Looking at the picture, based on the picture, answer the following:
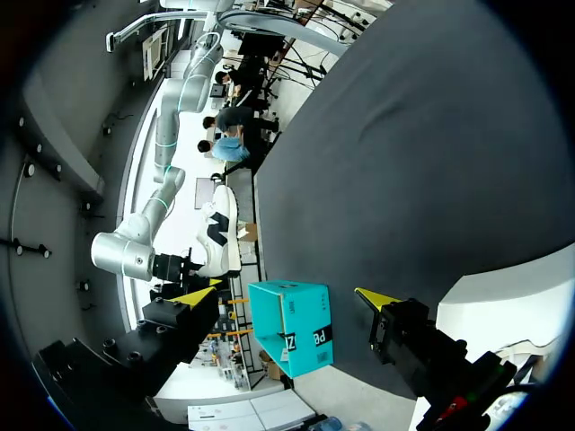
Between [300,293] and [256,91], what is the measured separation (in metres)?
3.959

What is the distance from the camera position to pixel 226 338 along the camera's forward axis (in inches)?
96.78

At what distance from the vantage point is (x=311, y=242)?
2.100 ft

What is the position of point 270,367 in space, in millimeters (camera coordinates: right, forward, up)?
(-255, 2530, -2533)

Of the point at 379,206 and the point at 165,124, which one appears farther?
the point at 165,124

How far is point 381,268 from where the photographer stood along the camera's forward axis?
1.221ft

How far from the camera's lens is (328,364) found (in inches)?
18.89

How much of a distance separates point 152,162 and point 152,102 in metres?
1.330

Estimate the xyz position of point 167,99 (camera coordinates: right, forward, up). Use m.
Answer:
(-0.392, 0.443, 0.401)

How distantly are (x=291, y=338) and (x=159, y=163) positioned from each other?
846 millimetres

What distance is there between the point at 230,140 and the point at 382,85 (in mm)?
2343

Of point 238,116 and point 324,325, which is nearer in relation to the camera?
point 324,325

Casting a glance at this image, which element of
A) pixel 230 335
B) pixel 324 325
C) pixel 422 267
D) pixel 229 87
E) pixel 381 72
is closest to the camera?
pixel 422 267

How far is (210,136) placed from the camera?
3381 mm

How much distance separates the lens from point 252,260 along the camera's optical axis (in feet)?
11.138

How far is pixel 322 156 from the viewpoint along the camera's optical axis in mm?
569

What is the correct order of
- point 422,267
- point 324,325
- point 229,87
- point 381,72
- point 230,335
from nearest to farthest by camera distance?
point 422,267 → point 381,72 → point 324,325 → point 230,335 → point 229,87

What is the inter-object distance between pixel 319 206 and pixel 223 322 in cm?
270.1

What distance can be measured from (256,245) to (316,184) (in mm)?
2940

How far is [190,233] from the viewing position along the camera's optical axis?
300.0cm

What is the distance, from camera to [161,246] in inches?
107.89

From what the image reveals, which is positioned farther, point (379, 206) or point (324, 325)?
point (324, 325)

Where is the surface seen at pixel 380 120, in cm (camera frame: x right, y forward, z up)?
(21.8, 35.4, 22.9)
